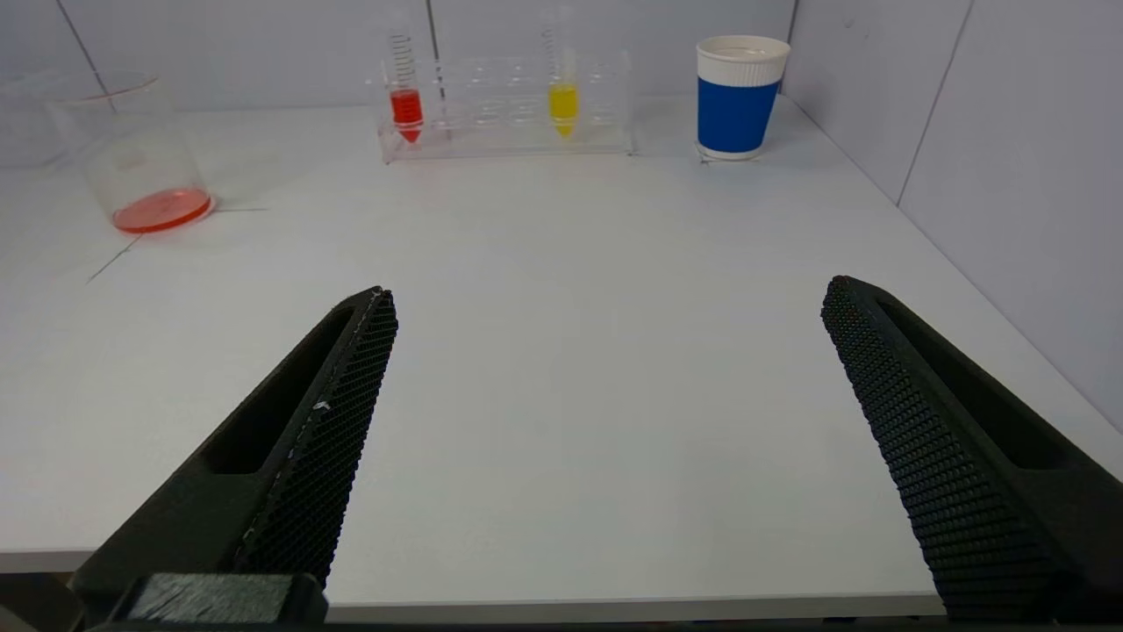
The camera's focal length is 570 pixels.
how long is the thing, the cup located at column 742, row 60
[centimeters] Approximately 11.1 centimeters
Let's figure out how wide the cup located at column 742, row 60 is. [centimeters] Approximately 6.3 centimeters
i need the depth for the cup located at column 742, row 60
[centimeters] Approximately 45.6 centimeters
